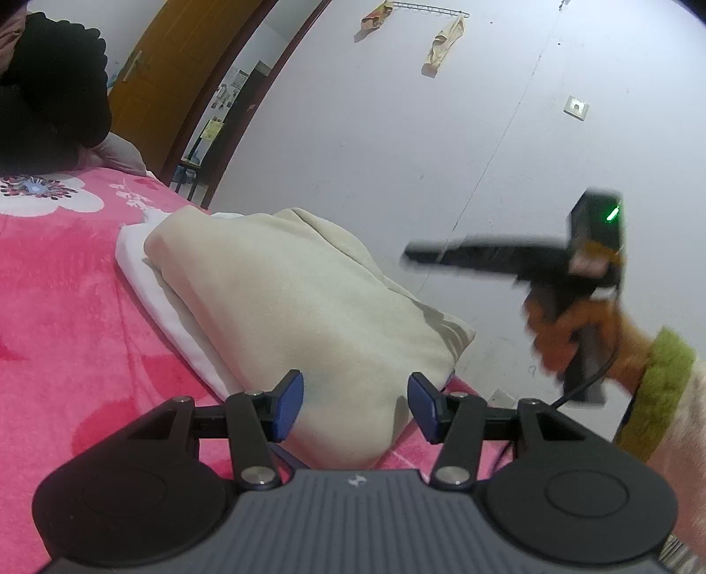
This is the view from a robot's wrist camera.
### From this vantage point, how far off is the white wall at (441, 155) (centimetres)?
109.5 centimetres, roughly.

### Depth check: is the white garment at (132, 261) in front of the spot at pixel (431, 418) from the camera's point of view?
No.

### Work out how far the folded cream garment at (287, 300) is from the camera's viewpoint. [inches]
Close to 7.5 inches.

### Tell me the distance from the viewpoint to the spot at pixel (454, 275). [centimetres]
I'd estimate 108.7 centimetres.

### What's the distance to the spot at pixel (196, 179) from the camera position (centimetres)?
The camera is 266.2 centimetres from the spot at pixel (196, 179).

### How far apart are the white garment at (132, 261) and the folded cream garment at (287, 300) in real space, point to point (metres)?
I get 0.150 metres.

